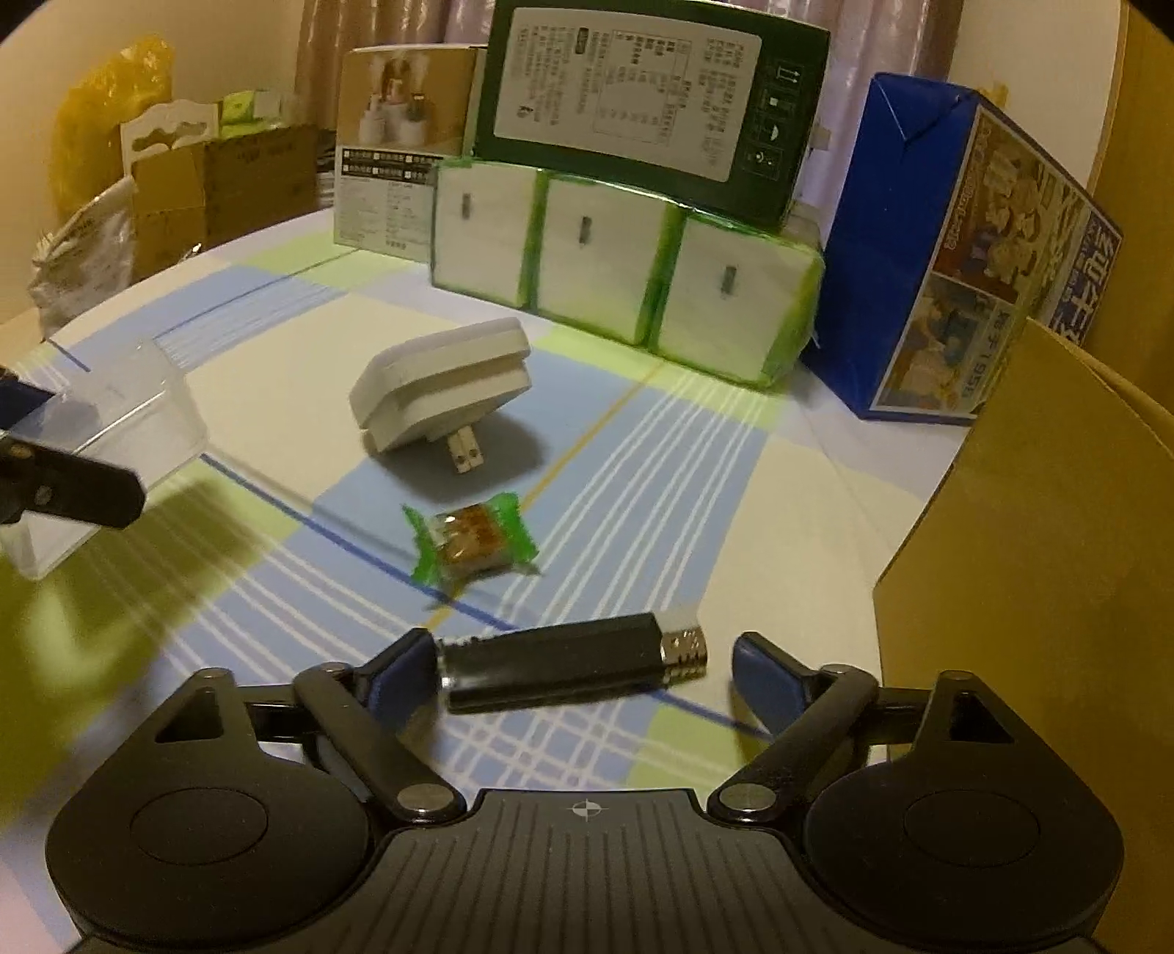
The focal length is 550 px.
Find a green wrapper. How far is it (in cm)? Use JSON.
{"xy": [470, 540], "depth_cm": 17.8}
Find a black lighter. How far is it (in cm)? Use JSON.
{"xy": [566, 661], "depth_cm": 15.4}
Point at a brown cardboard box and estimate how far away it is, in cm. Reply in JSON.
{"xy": [1028, 551], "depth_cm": 10.8}
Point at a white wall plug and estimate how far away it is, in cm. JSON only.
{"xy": [441, 393], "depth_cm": 18.4}
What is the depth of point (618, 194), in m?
0.278
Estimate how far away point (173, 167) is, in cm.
68.7
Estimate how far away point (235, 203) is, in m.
0.821
